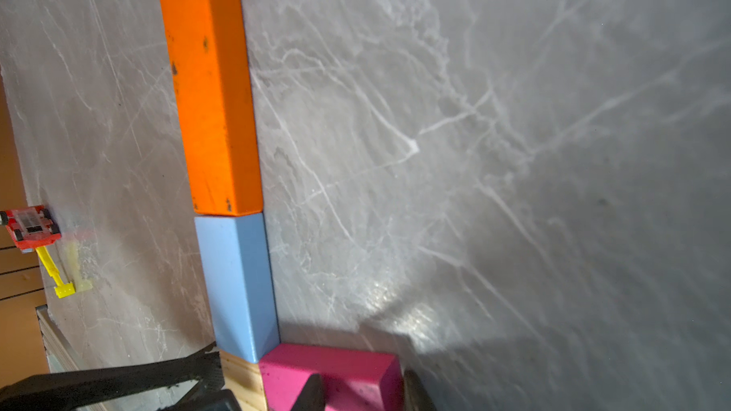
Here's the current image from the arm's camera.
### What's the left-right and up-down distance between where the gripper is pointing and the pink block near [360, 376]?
left 0.1 inches / up 0.3 inches

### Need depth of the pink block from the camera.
around 3.6 inches

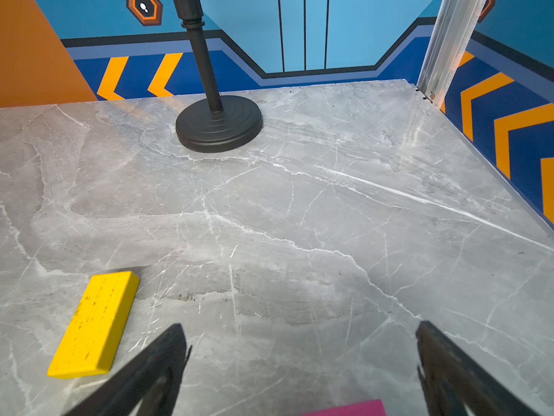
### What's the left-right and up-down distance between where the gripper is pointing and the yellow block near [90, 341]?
left 5.4 inches / down 2.1 inches

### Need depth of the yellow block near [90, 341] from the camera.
around 5.9 inches

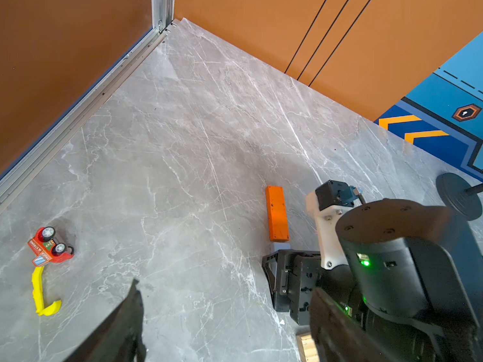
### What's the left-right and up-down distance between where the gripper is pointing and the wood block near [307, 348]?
right 4.2 inches / down 9.2 inches

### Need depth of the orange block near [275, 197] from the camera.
around 14.8 inches

